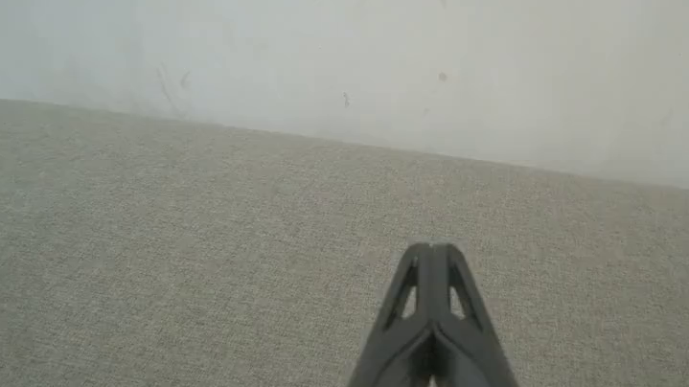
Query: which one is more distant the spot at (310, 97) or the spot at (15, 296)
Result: the spot at (310, 97)
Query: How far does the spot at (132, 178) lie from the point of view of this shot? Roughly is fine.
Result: 431 mm
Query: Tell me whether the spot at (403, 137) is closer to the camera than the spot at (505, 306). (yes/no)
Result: no
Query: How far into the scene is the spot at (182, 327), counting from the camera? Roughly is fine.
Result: 289 mm
